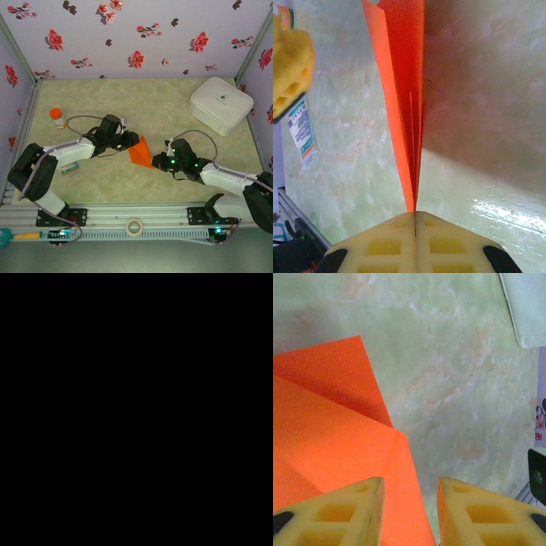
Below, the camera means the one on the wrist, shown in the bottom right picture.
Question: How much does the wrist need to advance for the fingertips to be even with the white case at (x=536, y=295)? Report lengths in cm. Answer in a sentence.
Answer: Moving straight along its axis, the tool tip reaches the level of the white case at (x=536, y=295) after 31.6 cm.

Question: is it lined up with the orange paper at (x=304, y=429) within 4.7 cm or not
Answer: no

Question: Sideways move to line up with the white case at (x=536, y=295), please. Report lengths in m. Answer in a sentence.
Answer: Laterally, the white case at (x=536, y=295) lies away from the gripper tips by 0.183 m to the right.

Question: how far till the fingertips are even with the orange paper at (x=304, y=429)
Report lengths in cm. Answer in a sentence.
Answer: Only counting the approach direction, the orange paper at (x=304, y=429) is forward of the fingertip plane by 3.8 cm.

